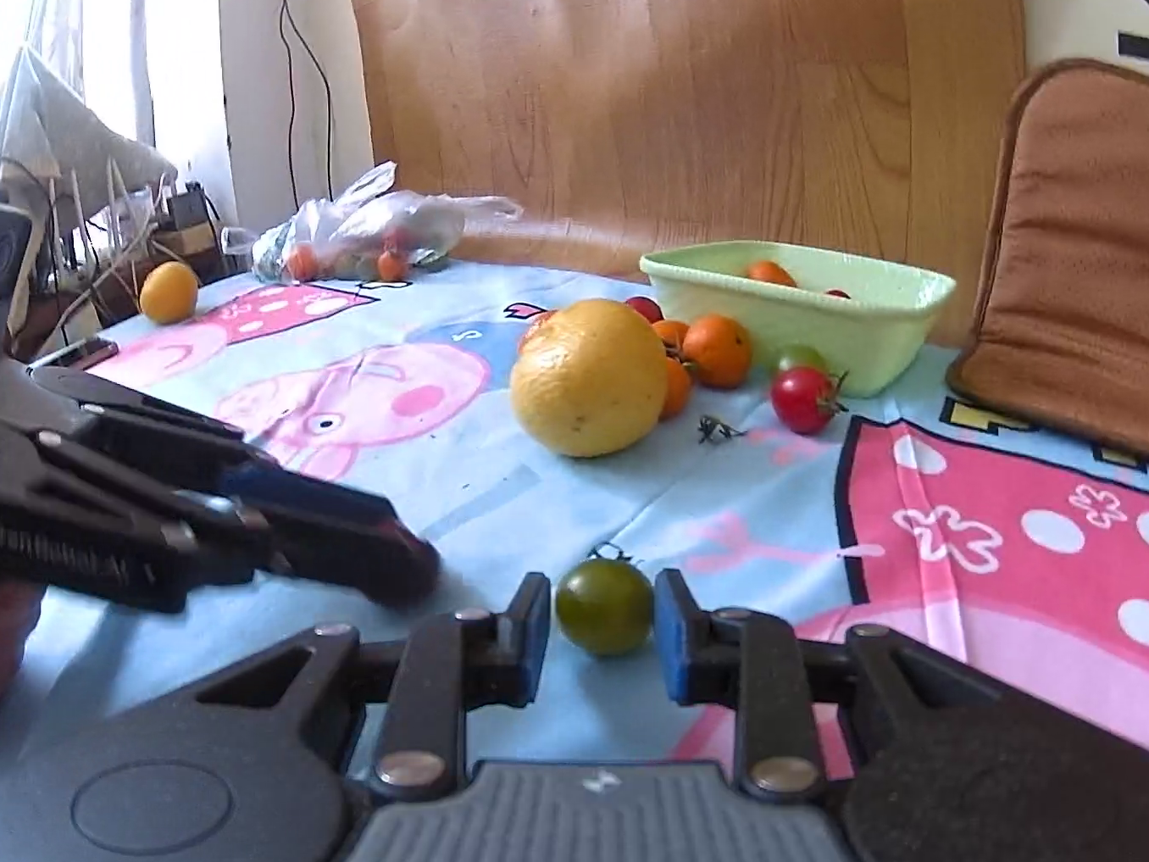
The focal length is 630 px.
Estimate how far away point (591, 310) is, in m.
0.24
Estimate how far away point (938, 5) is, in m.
0.31
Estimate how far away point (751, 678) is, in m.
0.08
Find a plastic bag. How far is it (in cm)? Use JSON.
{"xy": [331, 240], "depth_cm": 58.4}
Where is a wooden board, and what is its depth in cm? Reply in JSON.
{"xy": [656, 71], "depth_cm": 47.5}
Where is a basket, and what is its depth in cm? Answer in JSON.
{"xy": [868, 336], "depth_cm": 28.6}
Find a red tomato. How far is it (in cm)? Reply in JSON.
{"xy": [802, 393], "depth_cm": 26.5}
